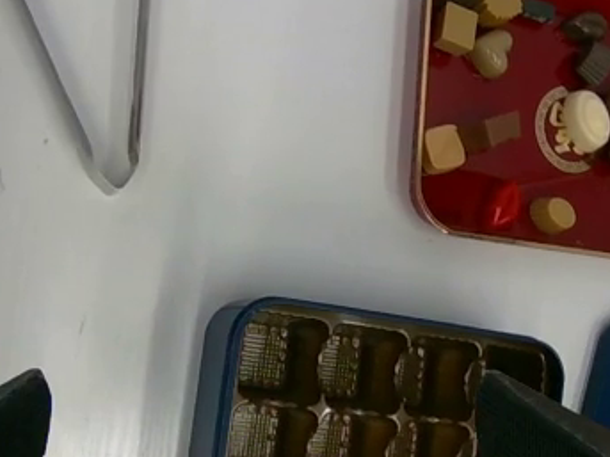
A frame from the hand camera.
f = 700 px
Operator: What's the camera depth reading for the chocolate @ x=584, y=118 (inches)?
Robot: 17.7 in
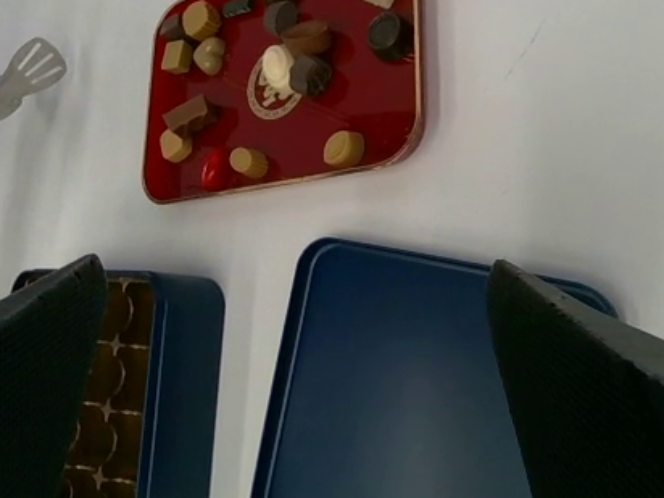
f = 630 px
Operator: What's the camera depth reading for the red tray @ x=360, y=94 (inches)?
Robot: 15.5 in
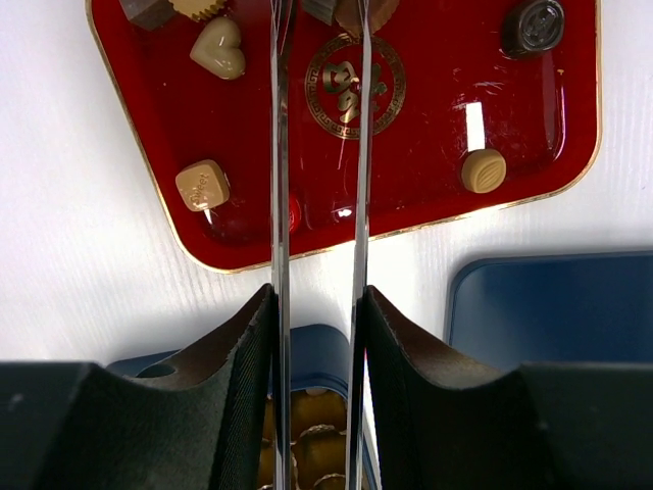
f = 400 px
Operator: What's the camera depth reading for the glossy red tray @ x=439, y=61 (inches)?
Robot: 8.4 in
